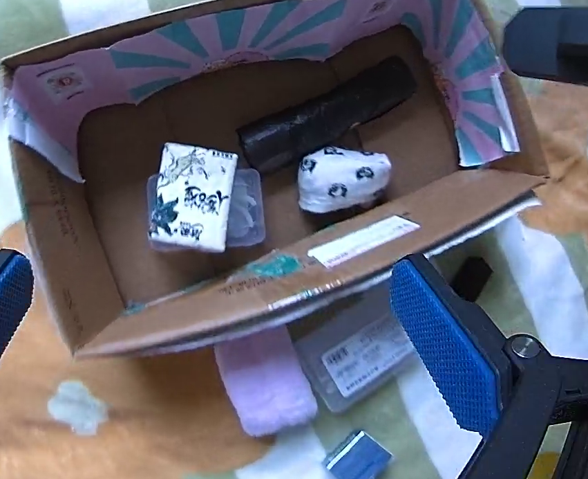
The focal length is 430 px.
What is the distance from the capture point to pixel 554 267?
369 millimetres

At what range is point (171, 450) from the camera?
0.950ft

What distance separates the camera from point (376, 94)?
311 millimetres

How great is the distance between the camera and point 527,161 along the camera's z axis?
0.27 metres

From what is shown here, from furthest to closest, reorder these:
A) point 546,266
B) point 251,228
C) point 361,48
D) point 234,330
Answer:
1. point 546,266
2. point 361,48
3. point 251,228
4. point 234,330

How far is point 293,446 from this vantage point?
1.024 feet

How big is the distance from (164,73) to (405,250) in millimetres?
195

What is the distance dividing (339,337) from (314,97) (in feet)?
0.59

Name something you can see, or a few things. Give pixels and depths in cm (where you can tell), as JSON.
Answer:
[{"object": "pink cloth", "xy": [268, 385], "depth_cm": 27.0}, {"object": "printed tissue pack", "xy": [192, 196], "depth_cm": 25.8}, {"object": "small blue block", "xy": [358, 459], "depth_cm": 28.8}, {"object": "clear plastic case", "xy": [247, 202]}, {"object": "clear labelled case", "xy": [358, 361]}, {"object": "black roll", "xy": [327, 122], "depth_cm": 30.4}]

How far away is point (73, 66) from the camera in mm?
214

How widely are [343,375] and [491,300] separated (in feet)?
0.53

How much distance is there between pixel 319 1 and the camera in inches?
9.23

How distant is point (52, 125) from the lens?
9.26 inches

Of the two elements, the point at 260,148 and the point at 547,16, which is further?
the point at 260,148

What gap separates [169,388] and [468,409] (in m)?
0.26

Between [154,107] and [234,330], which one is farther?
[154,107]

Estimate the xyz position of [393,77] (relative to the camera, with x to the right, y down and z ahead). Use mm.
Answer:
(82, -122, 313)

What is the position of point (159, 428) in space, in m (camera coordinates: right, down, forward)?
(-0.092, 0.148, 0.291)
